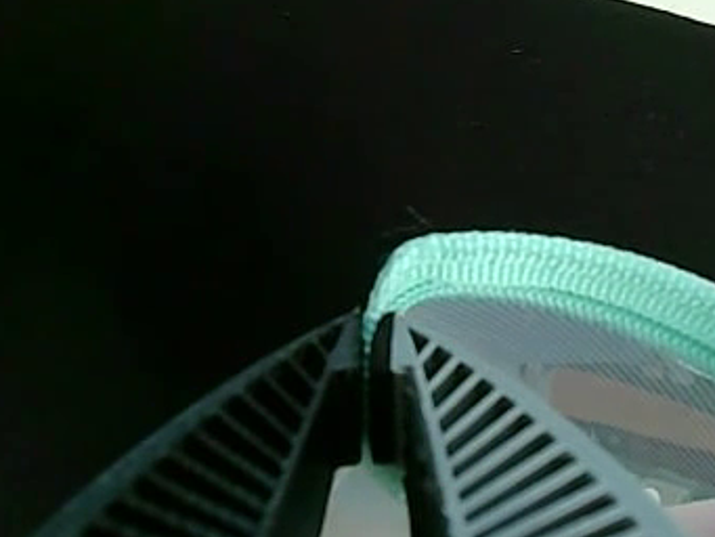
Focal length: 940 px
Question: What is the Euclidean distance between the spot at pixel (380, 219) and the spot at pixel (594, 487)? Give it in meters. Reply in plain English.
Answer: Estimated: 0.167 meters.

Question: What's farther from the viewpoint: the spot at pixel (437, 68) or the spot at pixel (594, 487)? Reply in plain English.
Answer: The spot at pixel (437, 68).

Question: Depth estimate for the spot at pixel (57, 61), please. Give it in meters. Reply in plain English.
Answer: The spot at pixel (57, 61) sits about 0.262 meters away.

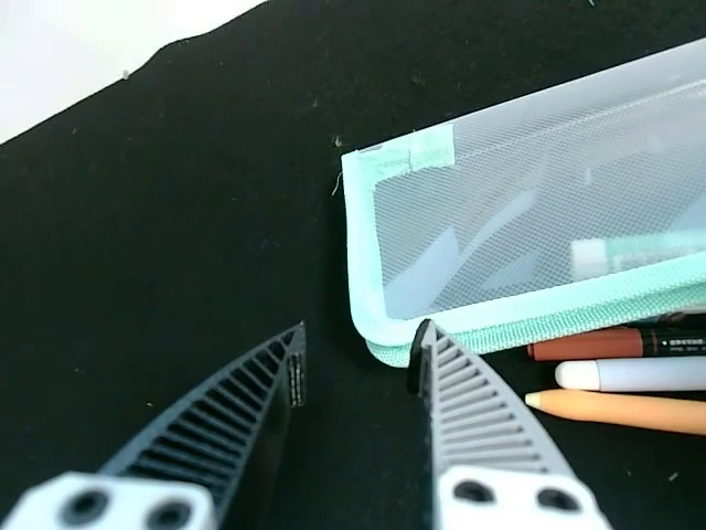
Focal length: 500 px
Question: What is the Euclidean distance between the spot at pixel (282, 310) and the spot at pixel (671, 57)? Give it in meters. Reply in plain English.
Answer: Estimated: 0.233 meters.

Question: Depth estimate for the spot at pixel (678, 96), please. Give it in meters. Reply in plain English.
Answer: The spot at pixel (678, 96) sits about 0.240 meters away.

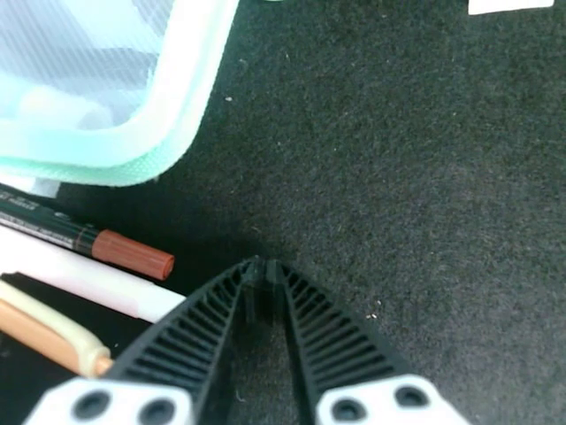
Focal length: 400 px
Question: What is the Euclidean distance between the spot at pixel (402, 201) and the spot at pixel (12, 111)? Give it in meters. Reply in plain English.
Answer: Estimated: 0.158 meters.

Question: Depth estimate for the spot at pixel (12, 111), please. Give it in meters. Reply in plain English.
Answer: The spot at pixel (12, 111) sits about 0.156 meters away.

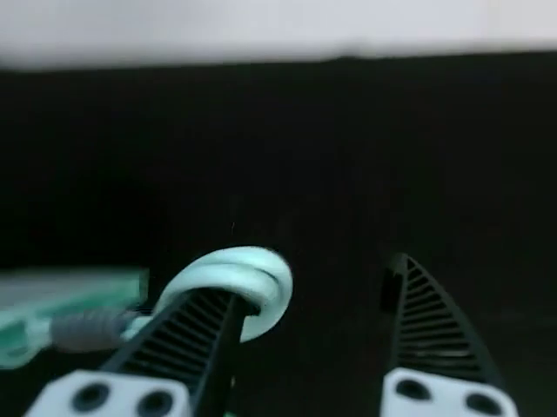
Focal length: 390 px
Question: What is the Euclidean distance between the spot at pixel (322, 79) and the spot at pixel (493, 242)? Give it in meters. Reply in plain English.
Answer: Estimated: 0.255 meters.

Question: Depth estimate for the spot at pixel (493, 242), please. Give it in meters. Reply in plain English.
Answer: The spot at pixel (493, 242) sits about 0.385 meters away.

